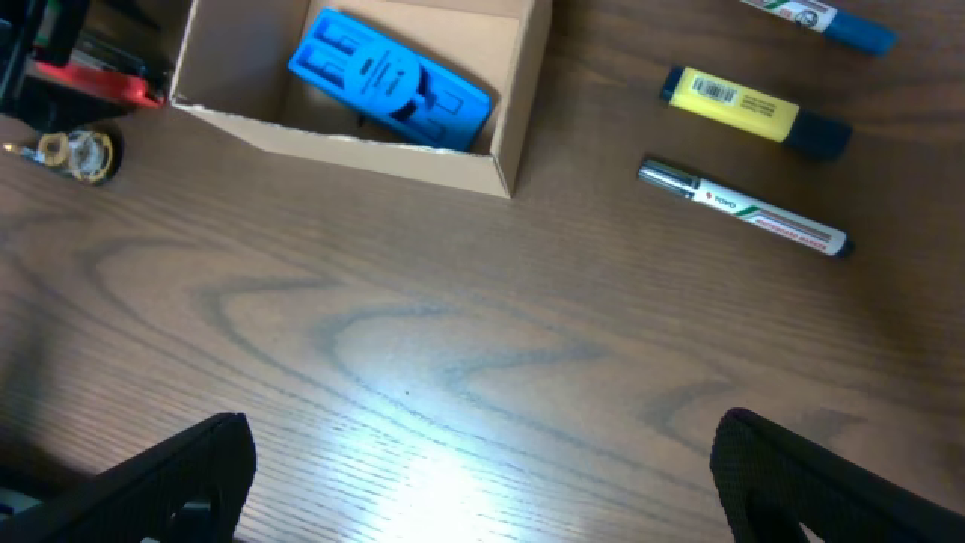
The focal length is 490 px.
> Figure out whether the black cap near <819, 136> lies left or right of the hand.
Right.
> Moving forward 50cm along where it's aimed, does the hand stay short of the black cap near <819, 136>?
Nope.
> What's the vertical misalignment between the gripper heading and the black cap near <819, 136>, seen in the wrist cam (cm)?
Up by 2.1cm.
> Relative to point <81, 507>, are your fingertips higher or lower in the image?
Higher.
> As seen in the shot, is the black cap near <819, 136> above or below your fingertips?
Above.
